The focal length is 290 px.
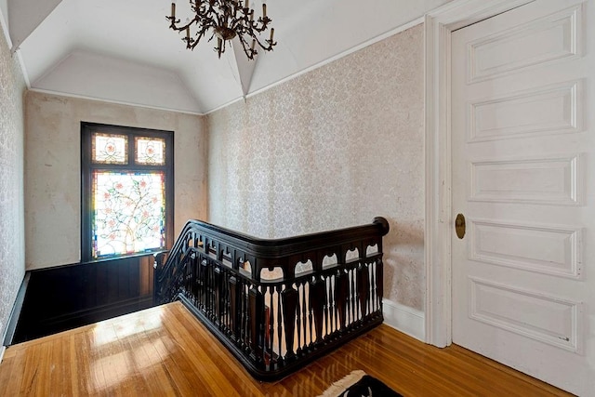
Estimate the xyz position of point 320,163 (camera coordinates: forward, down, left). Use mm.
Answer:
(2881, -353, -227)

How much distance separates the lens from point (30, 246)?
3.73m

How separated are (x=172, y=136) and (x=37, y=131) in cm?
172

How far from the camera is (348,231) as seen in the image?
2.04 metres

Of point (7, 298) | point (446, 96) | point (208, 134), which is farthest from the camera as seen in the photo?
point (208, 134)

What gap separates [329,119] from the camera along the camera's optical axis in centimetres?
276

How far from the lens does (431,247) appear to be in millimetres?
2002

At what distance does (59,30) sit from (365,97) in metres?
3.22

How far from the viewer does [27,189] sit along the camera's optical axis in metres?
3.69

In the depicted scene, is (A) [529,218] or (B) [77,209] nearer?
(A) [529,218]

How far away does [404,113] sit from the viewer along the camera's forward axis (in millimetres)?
2148

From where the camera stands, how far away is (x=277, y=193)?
3498 millimetres

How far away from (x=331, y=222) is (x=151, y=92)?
373 centimetres

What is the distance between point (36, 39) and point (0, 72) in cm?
91

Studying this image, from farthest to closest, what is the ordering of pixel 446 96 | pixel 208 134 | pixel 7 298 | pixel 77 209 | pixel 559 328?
pixel 208 134 → pixel 77 209 → pixel 7 298 → pixel 446 96 → pixel 559 328

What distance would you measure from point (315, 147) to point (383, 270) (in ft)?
4.44

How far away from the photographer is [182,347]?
79.5 inches

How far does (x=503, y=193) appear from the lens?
5.82 ft

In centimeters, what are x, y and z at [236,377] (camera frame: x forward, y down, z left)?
(170, 106, 36)

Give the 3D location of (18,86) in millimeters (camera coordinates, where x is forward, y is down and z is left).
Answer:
(3051, -1180, 2954)

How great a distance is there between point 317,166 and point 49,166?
3.64 m

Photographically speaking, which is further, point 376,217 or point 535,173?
point 376,217

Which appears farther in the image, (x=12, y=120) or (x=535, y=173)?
(x=12, y=120)
